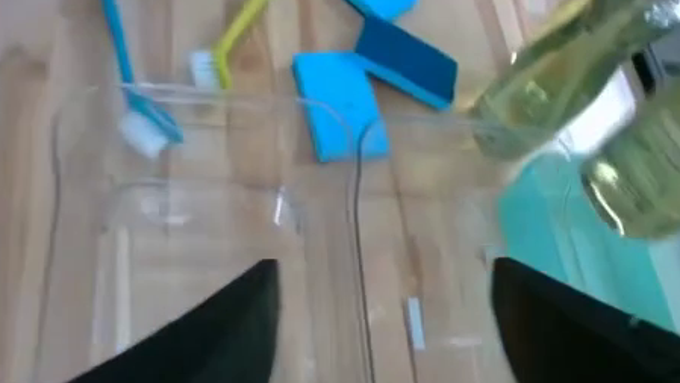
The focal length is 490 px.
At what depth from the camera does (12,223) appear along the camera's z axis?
1.102 ft

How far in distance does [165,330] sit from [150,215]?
313 mm

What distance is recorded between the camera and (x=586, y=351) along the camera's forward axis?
2.76 inches

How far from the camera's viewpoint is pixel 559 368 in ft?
0.255

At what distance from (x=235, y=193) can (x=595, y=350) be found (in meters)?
0.344

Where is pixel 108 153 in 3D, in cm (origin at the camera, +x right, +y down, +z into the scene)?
(-17.3, -2.8, 37.2)

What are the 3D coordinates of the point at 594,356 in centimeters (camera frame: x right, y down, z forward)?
(3.6, 2.4, 6.8)

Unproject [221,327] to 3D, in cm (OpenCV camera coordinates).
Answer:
(-1.8, 2.0, 7.3)

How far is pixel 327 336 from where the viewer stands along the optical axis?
0.364 meters

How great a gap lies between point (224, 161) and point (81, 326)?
0.156 meters

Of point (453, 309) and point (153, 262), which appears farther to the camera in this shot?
point (453, 309)

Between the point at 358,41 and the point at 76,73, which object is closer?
the point at 76,73

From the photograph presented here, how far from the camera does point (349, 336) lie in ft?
1.210

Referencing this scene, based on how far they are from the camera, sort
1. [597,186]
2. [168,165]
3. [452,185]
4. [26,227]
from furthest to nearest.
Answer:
[452,185]
[168,165]
[26,227]
[597,186]

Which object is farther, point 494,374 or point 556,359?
point 494,374

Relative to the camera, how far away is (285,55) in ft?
1.504

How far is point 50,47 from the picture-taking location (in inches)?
15.61

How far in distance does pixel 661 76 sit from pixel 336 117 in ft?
1.405

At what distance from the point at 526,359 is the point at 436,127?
40.1 cm

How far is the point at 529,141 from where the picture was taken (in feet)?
1.500

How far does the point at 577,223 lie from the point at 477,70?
0.618 ft

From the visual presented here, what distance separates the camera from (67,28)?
408 millimetres

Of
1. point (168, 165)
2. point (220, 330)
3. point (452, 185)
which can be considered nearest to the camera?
point (220, 330)
